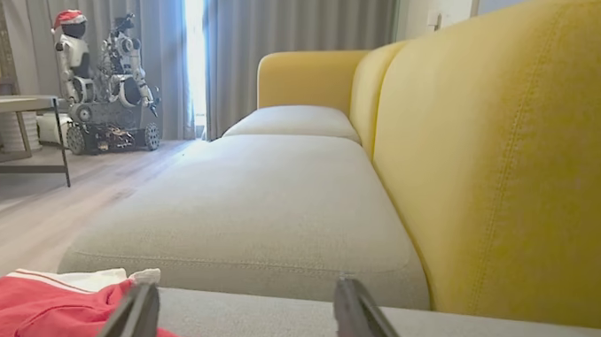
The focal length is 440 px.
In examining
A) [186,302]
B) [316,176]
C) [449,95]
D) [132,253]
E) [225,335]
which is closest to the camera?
[225,335]

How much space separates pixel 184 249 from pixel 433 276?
36.0 cm

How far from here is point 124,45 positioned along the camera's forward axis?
3.319 m

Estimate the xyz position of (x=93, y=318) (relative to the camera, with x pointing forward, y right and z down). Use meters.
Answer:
(0.259, -0.134, 0.096)

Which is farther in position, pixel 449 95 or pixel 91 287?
pixel 449 95

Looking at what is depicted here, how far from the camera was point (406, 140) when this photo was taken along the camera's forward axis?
0.964 m

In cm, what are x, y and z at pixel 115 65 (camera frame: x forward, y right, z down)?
(335.9, -139.4, -78.4)

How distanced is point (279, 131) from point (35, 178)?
1.586m

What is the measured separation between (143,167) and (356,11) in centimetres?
199.0

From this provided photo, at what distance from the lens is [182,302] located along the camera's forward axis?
0.397 meters

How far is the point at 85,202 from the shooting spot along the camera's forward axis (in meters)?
1.957

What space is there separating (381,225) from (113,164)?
97.79 inches

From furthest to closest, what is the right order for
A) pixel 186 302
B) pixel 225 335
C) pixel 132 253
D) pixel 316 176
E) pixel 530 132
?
pixel 316 176
pixel 132 253
pixel 530 132
pixel 186 302
pixel 225 335

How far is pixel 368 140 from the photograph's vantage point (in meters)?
1.680

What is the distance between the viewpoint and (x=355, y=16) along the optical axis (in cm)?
360.9

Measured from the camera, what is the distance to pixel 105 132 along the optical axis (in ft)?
10.572

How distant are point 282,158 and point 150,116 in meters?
2.560

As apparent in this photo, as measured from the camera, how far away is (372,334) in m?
0.083

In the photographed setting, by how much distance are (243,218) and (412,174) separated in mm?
345

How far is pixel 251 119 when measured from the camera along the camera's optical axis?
2.216 metres

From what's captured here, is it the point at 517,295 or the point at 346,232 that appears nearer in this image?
the point at 517,295

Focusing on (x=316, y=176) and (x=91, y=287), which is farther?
(x=316, y=176)

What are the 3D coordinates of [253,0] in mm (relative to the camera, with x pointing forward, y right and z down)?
(3625, -370, -1261)
